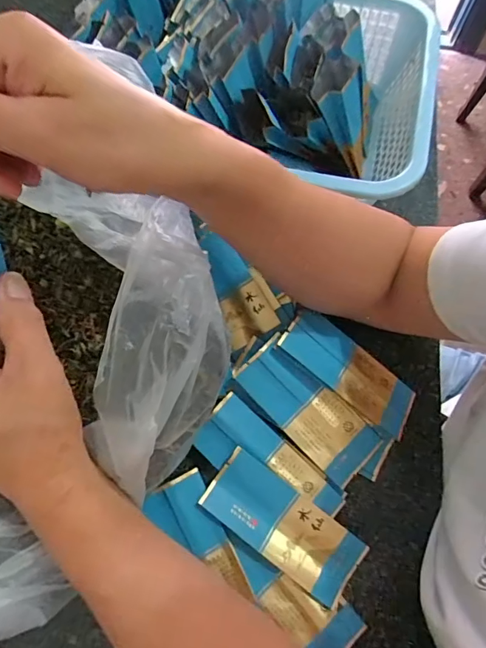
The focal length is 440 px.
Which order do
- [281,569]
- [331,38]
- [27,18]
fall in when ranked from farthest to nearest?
[331,38] > [281,569] > [27,18]

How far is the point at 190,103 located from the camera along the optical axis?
366 mm

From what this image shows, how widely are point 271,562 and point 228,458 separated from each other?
0.084 meters

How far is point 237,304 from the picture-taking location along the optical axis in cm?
40.4

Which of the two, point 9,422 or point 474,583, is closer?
point 9,422

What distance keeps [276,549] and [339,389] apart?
134 mm

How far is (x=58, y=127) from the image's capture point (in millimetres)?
176

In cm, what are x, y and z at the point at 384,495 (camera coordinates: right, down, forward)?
(11.9, 14.3, 36.5)

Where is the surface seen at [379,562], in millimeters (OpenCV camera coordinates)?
(109, 189, 346)

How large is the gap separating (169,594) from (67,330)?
178 mm

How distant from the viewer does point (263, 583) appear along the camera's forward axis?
337mm

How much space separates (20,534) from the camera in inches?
9.86

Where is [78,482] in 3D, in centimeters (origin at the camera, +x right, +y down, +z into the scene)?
(-8.8, 8.5, 23.3)

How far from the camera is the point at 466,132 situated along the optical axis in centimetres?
152.5

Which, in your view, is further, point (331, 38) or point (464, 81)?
point (464, 81)

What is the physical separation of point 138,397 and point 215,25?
35.1cm

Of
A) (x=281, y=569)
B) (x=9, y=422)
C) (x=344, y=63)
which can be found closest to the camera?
(x=9, y=422)

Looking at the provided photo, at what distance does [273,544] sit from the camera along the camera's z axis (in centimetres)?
34.0

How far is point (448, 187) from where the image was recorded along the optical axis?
4.660 ft

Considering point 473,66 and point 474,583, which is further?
point 473,66

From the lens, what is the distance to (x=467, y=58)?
160.7 cm

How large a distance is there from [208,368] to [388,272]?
0.524 ft

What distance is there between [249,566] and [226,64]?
0.414 metres
